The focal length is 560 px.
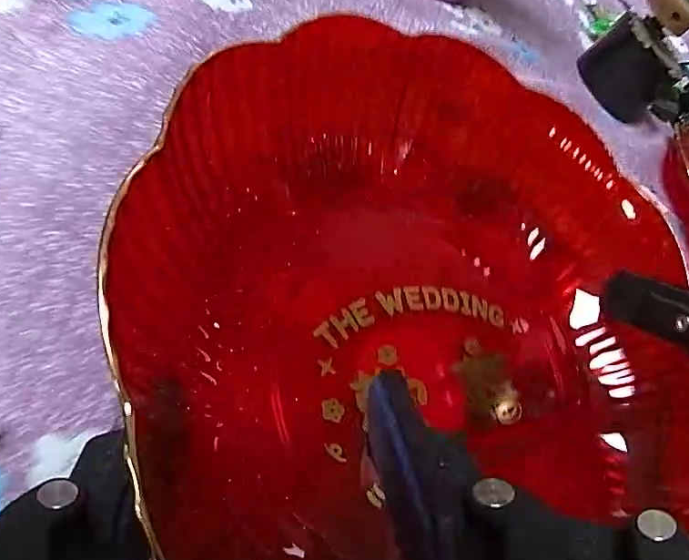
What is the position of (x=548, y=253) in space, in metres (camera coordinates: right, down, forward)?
(0.076, -0.009, 0.198)

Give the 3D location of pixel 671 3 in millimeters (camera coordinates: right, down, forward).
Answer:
(210, -164, 274)

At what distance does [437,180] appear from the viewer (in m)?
0.187

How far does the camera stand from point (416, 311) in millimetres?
169

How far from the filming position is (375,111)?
0.168 metres

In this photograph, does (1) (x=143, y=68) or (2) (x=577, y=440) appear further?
(2) (x=577, y=440)

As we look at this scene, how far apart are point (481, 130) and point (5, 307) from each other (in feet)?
0.523

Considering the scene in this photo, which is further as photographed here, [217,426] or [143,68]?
[143,68]

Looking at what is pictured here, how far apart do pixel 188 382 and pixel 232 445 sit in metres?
0.018

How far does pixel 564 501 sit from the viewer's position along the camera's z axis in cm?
16.4

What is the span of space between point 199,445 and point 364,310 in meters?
0.064

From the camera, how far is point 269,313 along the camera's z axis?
0.471 feet

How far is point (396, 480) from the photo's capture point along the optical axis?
97 mm

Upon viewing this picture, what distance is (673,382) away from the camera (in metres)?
0.175

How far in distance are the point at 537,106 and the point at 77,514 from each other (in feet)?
0.617

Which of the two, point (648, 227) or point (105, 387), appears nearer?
point (105, 387)

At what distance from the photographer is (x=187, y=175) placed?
0.387 ft

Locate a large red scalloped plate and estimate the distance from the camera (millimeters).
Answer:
(369, 226), 172 millimeters
